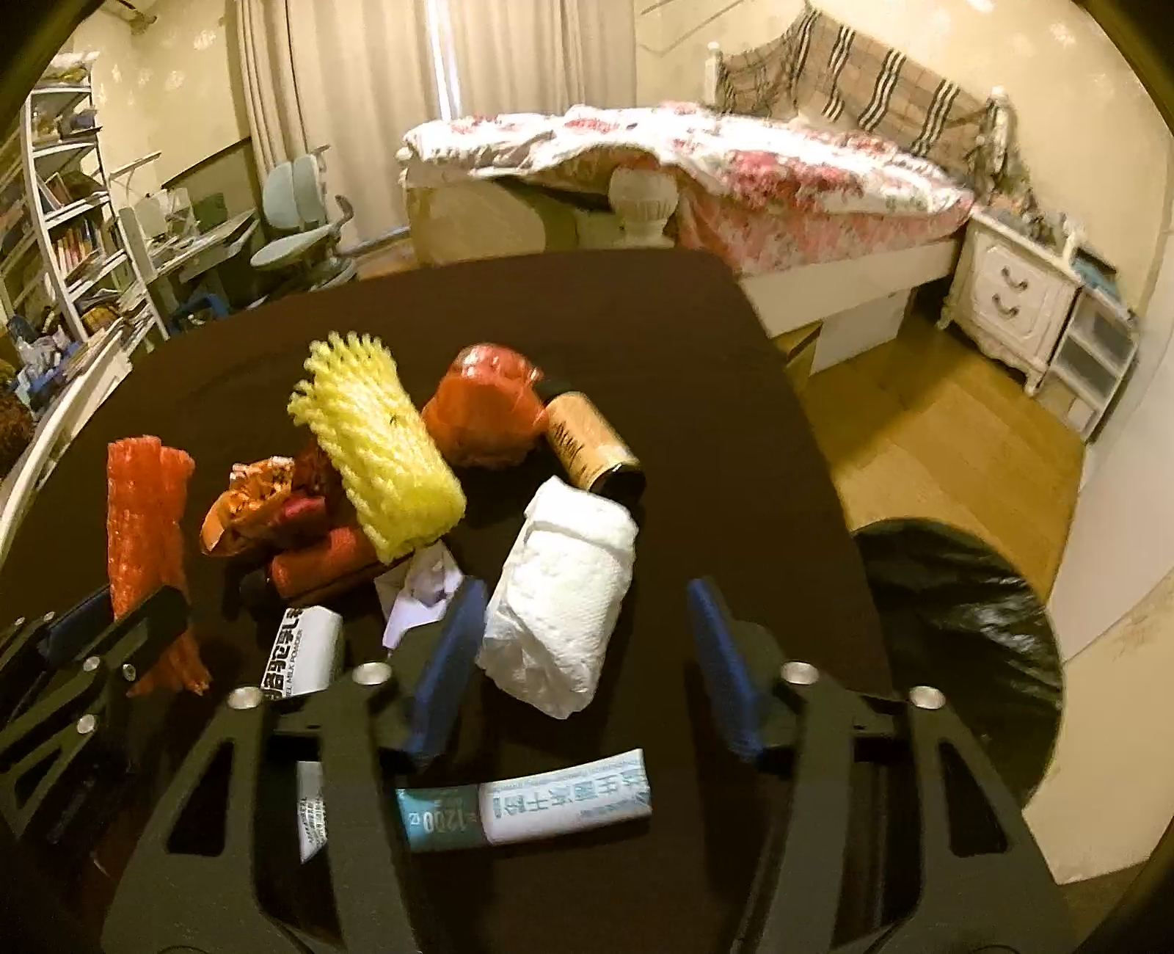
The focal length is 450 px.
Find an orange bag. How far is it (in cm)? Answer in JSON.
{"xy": [485, 412], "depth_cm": 16.6}
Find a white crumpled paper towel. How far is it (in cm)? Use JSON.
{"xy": [566, 595], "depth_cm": 11.2}
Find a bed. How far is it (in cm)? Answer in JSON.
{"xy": [698, 169], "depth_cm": 48.3}
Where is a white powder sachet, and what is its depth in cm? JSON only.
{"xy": [305, 654], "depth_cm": 11.2}
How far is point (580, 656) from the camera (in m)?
0.105
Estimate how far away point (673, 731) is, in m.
0.115
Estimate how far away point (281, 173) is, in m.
1.480
